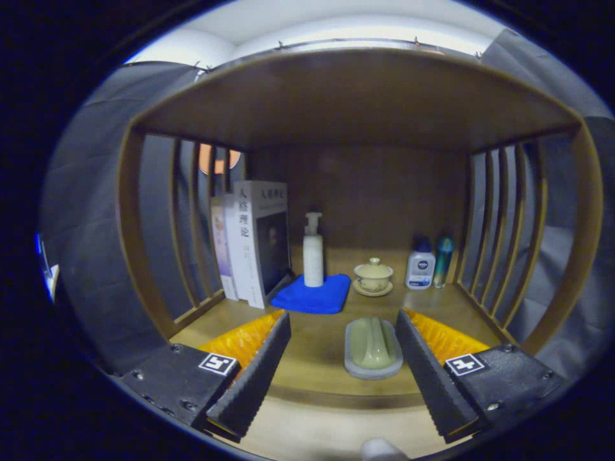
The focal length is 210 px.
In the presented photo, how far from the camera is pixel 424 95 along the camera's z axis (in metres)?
0.16

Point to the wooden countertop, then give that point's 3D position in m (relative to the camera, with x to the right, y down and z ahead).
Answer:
[316, 358], at (0.003, 0.203, 0.235)

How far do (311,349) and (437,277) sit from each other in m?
0.35

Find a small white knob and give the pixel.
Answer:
(380, 451)

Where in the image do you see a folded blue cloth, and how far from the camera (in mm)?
(311, 296), 398 mm

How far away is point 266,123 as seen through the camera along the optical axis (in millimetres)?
294

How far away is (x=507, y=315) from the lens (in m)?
0.17

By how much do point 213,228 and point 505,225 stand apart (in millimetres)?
535

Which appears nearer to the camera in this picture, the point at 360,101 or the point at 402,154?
the point at 360,101

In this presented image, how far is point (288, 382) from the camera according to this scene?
0.611ft

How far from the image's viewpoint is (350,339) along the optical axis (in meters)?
0.24

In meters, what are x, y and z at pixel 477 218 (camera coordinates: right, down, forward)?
(0.368, -0.033, 0.339)

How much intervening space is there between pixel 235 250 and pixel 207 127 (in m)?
0.26

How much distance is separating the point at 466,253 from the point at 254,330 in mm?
473

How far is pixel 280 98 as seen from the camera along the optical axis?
207 millimetres

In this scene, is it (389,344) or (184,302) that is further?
(184,302)

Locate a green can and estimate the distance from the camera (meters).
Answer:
(443,259), 0.394 meters

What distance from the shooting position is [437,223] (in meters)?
0.41

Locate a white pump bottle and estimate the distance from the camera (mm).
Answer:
(312, 250), 452 mm

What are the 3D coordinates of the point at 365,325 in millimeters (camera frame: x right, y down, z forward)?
(73, 150, 246)

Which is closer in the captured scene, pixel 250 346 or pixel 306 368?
pixel 250 346

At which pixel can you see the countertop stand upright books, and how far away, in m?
[255,240], 0.358 m

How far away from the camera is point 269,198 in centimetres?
40.3
